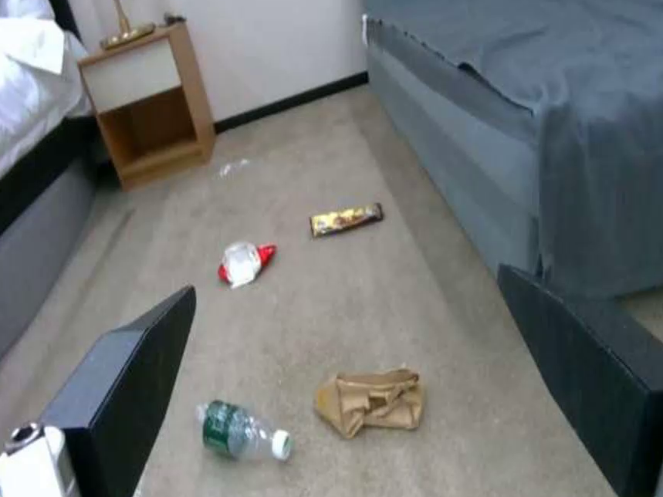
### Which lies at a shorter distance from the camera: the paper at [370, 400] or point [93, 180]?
The paper at [370, 400] is nearer the lens.

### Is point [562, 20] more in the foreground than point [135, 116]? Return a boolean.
True

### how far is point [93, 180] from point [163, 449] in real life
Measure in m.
Just about 1.360 metres.

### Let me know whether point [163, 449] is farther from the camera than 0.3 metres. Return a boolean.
True

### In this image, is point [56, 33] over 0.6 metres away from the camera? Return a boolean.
True

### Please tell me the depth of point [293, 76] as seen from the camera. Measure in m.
1.923 metres from the camera.

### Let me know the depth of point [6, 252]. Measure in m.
The depth is 1.042 metres.

